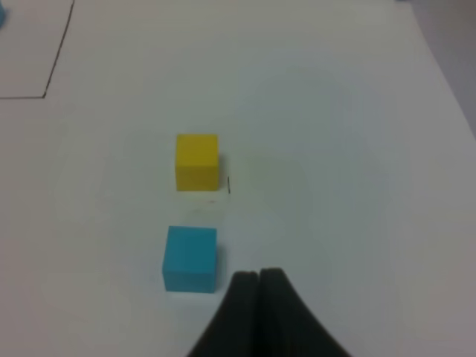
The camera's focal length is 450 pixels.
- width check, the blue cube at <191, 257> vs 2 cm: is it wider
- Yep
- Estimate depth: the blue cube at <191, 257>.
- 35.1 cm
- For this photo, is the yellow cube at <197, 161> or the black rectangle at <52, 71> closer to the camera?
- The yellow cube
